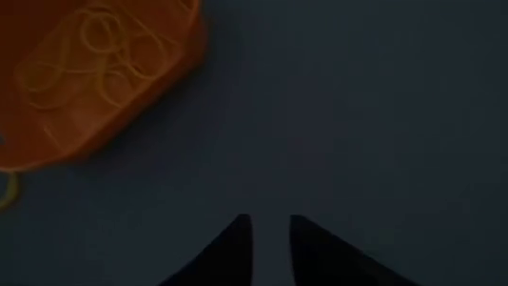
The approach-axis offset between the TCP and the orange basket at pixel 56,66 is 0.133 m.
The end effector points straight at the orange basket at pixel 56,66 after shifting 0.144 m left and 0.051 m up.
